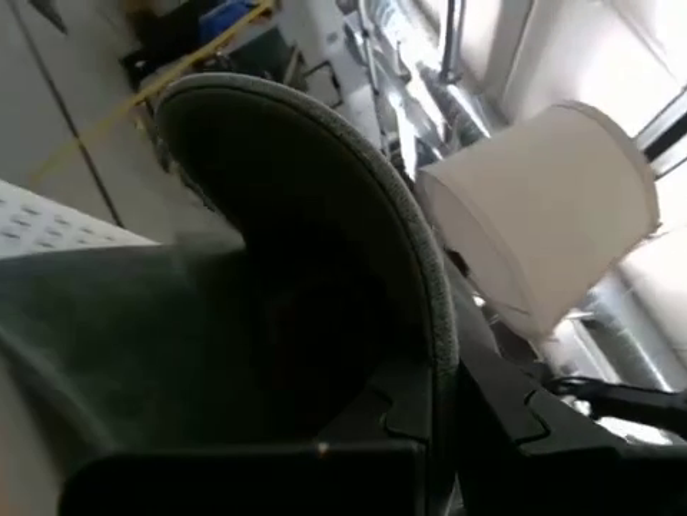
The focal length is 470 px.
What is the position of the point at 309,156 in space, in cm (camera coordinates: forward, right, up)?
(10.8, -0.7, 2.3)

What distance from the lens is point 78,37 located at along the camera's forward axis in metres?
3.98

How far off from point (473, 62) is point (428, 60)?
0.63 meters

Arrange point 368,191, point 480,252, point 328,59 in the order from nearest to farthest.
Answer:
point 368,191 < point 480,252 < point 328,59

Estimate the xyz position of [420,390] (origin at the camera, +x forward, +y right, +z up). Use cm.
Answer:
(7.2, 1.2, -2.1)

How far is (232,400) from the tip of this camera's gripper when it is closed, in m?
0.07

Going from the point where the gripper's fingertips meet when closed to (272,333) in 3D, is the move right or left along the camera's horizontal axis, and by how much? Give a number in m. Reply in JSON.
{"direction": "left", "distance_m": 0.045}

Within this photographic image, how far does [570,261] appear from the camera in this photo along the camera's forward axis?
0.49m

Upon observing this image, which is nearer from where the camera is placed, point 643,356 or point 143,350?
point 143,350

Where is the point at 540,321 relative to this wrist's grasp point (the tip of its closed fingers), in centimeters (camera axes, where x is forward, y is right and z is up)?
(39.6, 20.2, -5.2)

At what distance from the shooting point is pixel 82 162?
2862 mm

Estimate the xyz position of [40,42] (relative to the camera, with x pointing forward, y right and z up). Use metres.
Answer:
(3.265, -1.984, 1.422)

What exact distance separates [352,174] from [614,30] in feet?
11.73

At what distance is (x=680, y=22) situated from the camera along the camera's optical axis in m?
2.38

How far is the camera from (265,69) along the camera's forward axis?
447.0cm

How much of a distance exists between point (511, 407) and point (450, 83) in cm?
554.0

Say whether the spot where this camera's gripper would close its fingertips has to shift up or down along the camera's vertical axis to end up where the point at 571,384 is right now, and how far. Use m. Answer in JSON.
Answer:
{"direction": "down", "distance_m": 0.188}

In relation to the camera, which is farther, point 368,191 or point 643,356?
point 643,356

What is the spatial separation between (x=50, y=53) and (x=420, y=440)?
13.237 ft

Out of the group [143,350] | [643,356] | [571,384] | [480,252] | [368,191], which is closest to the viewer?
[368,191]

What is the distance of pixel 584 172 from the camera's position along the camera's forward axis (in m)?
0.49

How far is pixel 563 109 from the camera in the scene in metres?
0.52

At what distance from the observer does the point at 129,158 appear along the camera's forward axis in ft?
11.61

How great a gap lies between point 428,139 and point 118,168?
11.904ft

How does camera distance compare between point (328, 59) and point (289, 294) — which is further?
point (328, 59)

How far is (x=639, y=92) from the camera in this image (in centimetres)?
291.1
